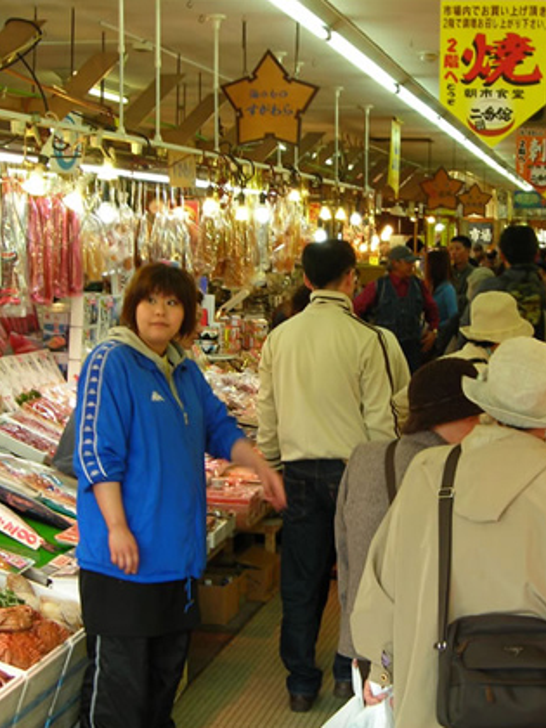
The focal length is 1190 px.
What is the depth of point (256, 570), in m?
6.719
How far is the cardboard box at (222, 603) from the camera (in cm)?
618.8
